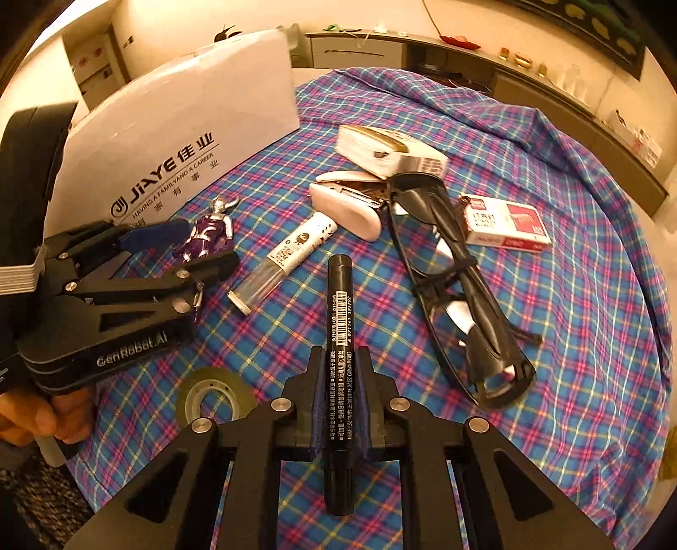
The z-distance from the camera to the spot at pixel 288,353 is 132 millimetres.
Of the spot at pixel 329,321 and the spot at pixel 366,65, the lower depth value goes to the spot at pixel 329,321.
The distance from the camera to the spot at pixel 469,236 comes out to 152 millimetres.
